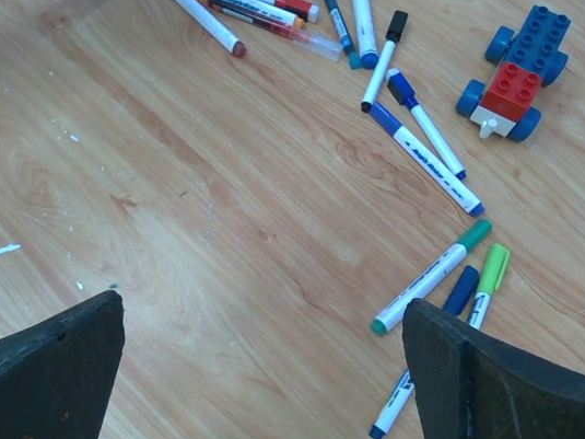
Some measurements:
**Lateral shift needed to align the end effector with the small green cap at (499, 254) in mm? Tell me briefly.**
166 mm to the right, roughly.

**The gripper tips — how far from the white pen at (399, 19) in mm? Tell me briefly.**
About 357 mm.

**Depth estimate for the small green cap at (499, 254), please. Report lengths in mm. Tell me briefly.**
344 mm or so.

